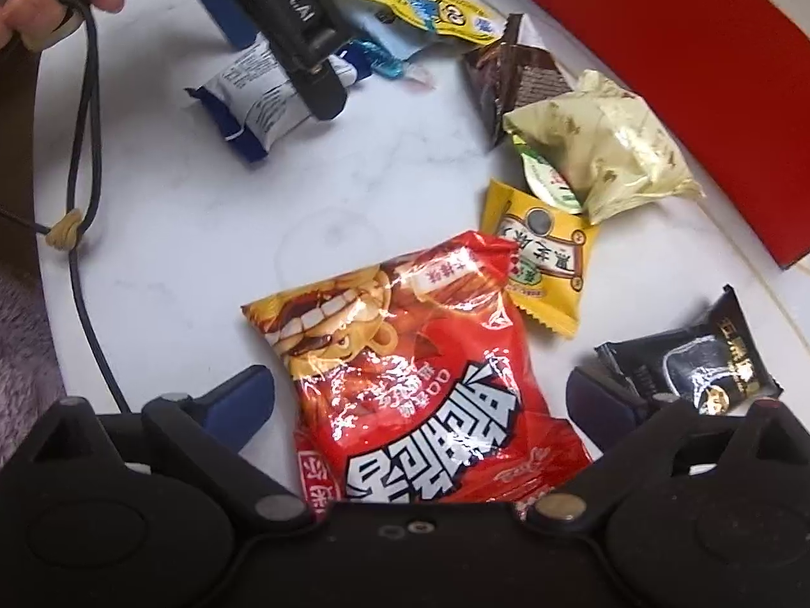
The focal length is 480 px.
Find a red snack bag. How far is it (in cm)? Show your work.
Location: (420, 368)
Opposite edges: (295, 432), (529, 355)
Apparent size = √((529 − 295)² + (432 − 355)²) = 246 px
Actual size ≈ 8.1 cm
Distance from the camera = focal length × actual size ÷ apparent size = 480 × 8.1 ÷ 246 = 15.8 cm
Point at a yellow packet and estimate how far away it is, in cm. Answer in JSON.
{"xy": [542, 259], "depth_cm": 17.8}
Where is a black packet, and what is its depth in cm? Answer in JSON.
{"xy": [701, 362], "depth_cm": 15.8}
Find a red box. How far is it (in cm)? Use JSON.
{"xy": [720, 29], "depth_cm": 17.2}
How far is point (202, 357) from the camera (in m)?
0.17
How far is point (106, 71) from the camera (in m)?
0.24
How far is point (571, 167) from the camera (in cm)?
19.7
